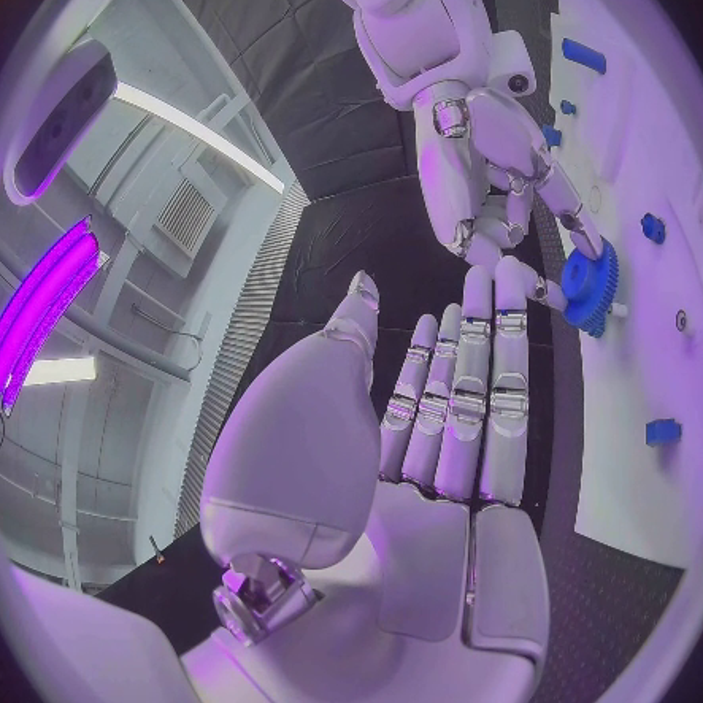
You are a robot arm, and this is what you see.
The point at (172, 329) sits 183.3cm from the camera.
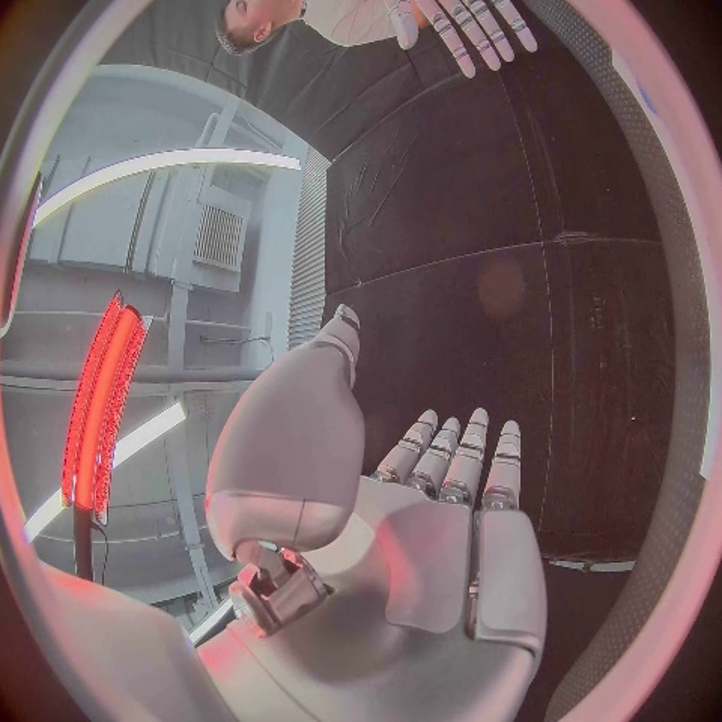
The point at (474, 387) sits 55.8cm from the camera.
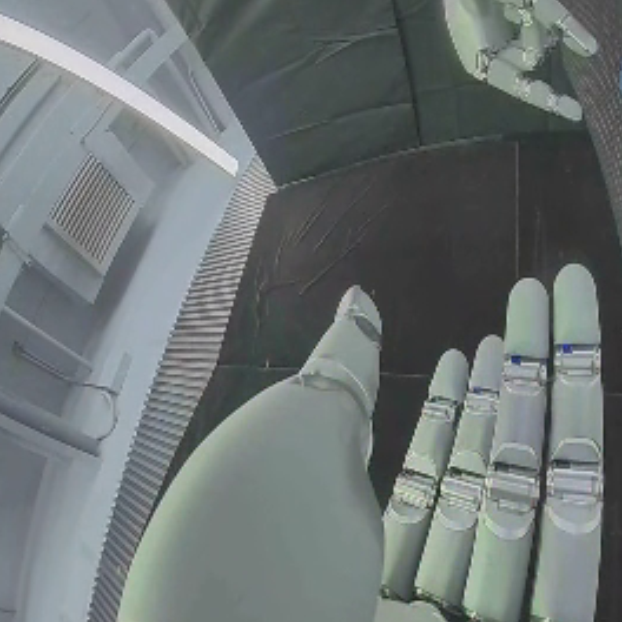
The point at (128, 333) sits 179.6cm from the camera.
